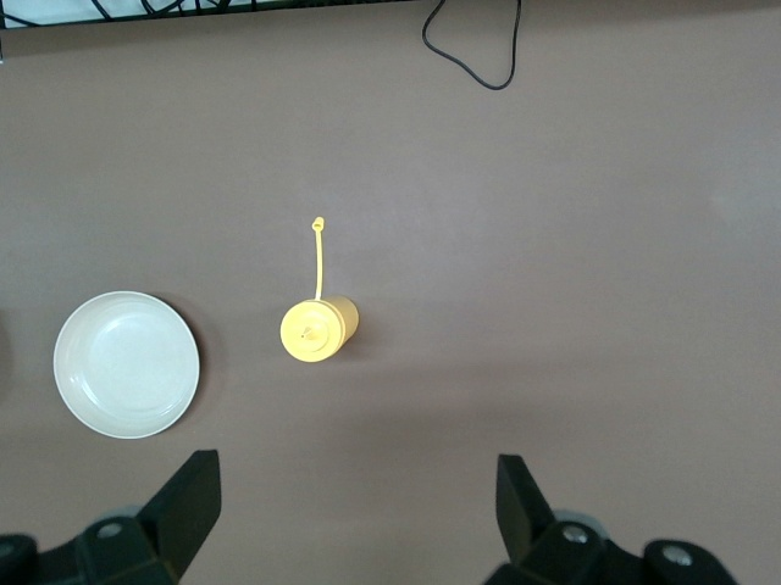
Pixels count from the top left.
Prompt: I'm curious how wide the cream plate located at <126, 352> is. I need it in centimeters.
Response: 19 cm.

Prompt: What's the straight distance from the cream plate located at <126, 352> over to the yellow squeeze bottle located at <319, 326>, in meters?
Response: 0.35 m.

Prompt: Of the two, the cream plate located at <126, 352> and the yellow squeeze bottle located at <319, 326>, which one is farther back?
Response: The cream plate.

